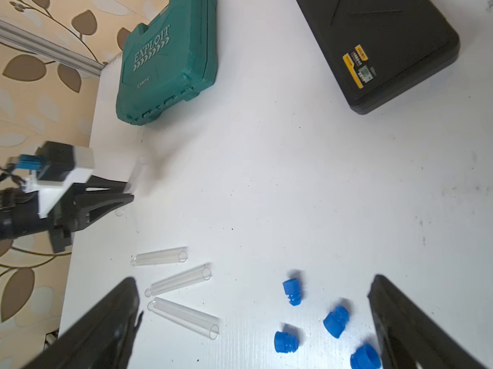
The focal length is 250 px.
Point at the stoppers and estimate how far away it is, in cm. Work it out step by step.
Pixel: (334, 320)
Edges: (328, 332), (346, 309)
Apparent size = sqrt((346 - 328)^2 + (332 - 309)^2) = 29 px
Real size: about 2.4 cm
Depth = focal length * real size / apparent size = 250 * 2.4 / 29 = 20.7 cm
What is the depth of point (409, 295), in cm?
19.4
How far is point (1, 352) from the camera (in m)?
0.582
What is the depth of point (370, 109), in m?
0.232
